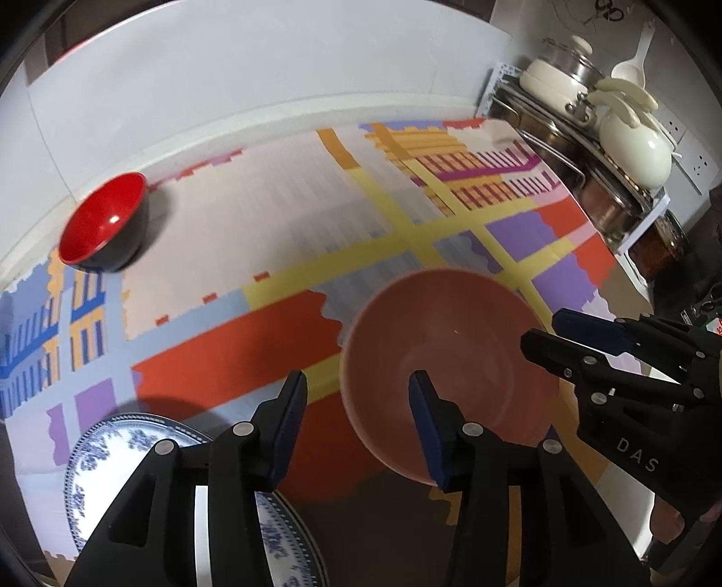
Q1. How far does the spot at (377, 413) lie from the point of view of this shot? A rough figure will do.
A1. ~15 cm.

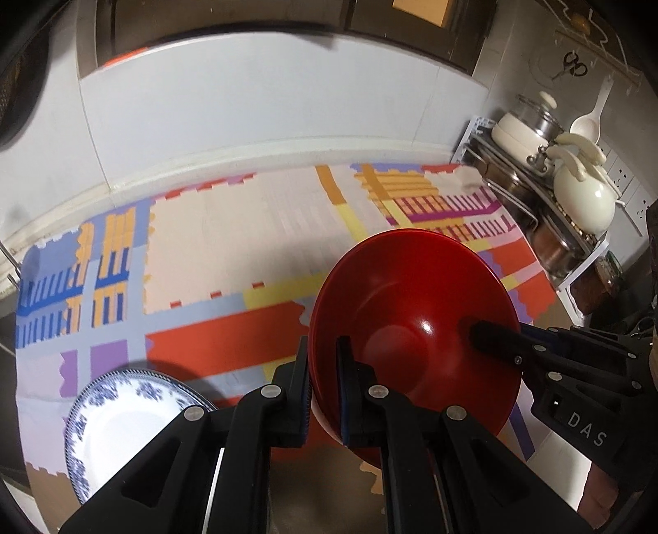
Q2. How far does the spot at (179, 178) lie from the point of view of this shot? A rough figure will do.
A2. ~32 cm.

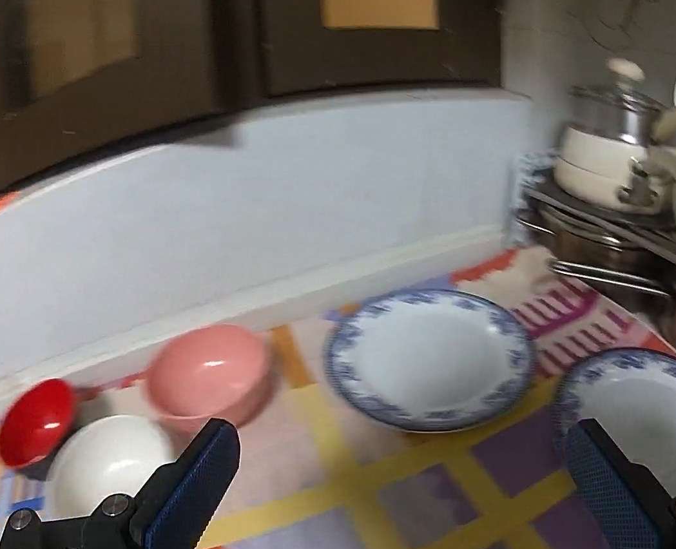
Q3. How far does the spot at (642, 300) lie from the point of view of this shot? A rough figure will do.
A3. ~39 cm.

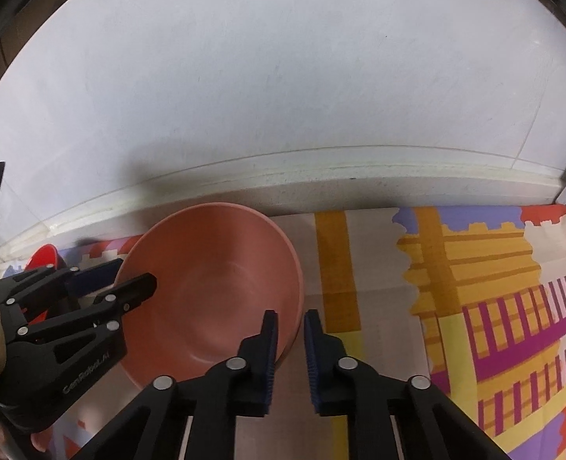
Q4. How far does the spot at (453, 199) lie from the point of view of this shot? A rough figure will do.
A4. ~19 cm.

